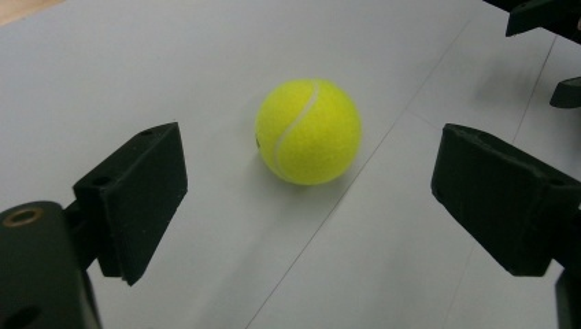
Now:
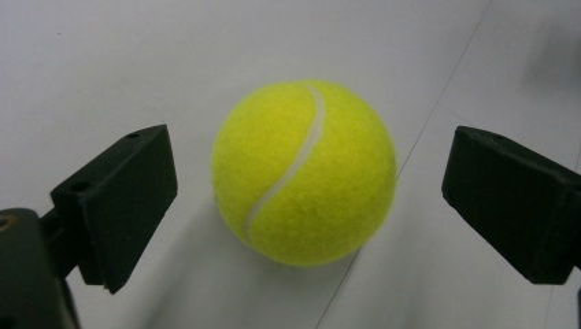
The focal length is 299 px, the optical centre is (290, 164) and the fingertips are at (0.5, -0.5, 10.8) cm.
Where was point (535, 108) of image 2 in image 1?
[480, 116]
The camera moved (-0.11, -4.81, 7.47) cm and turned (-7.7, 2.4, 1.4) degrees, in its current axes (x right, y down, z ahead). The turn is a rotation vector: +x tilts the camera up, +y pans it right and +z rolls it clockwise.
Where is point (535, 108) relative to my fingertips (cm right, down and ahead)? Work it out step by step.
In image 1: (480, 116)
Lens distortion: small
Corrected for the turn = (480, 116) rotated by (7.7, -2.4, -1.4) degrees = (467, 71)
Disparity in x = 467 − 535 = -68 px
Pixels from centre = 467 − 290 = 177 px
Depth = (focal length × move right − pixels from centre × move ahead) ÷ disparity = (299 × (-0.11) − 177 × 7.47) ÷ (-68) = (-32.89 − 1322.19) ÷ (-68) = -1355.08 ÷ (-68) = 19.9 cm
Right of the camera ≈ 16.5 cm
Down from the camera ≈ -3.8 cm
From the fingertips = (right, down, depth) − fingertips = (16.5, -3.8, 19.9) − (0.5, -0.5, 10.8) = (16.0, -3.3, 9.1) cm
Is that point where the fingertips would close? no
